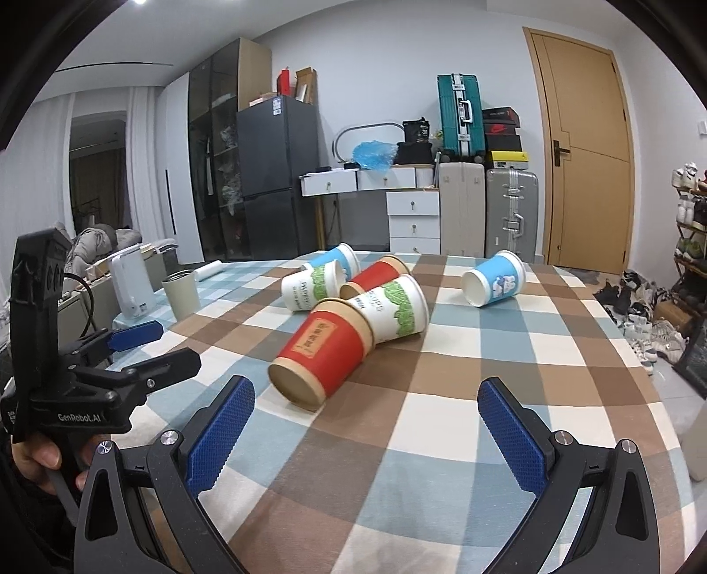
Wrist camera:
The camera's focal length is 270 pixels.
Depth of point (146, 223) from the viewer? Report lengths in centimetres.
Around 269.7 cm

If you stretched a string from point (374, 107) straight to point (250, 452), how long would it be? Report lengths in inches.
Around 104.1 in

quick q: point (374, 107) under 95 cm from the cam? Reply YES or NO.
NO

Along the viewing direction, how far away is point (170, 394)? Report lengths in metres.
Around 0.225 m

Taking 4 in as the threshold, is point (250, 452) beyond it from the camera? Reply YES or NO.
YES

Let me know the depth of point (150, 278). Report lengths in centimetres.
Around 101.3 cm

